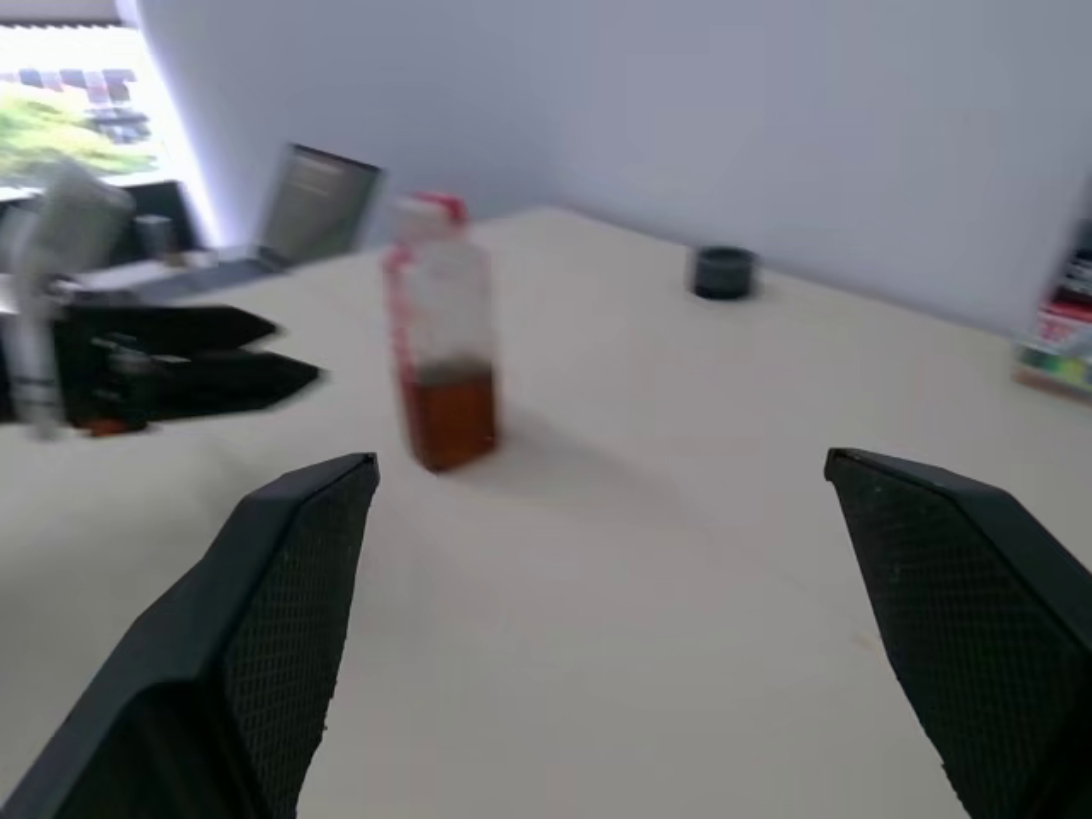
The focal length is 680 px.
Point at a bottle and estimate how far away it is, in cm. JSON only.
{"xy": [434, 272], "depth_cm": 34.5}
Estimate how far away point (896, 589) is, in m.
0.08
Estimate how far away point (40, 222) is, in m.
0.27
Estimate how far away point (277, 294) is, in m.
0.71
